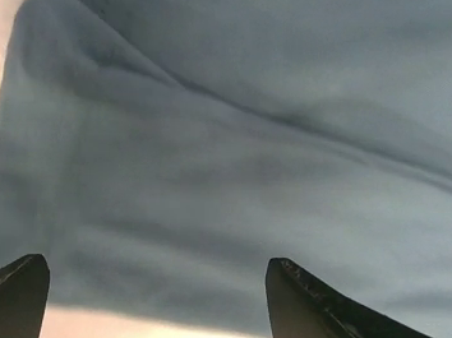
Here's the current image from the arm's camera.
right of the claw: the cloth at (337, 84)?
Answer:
Yep.
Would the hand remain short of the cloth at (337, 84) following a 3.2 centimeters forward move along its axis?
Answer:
Yep.
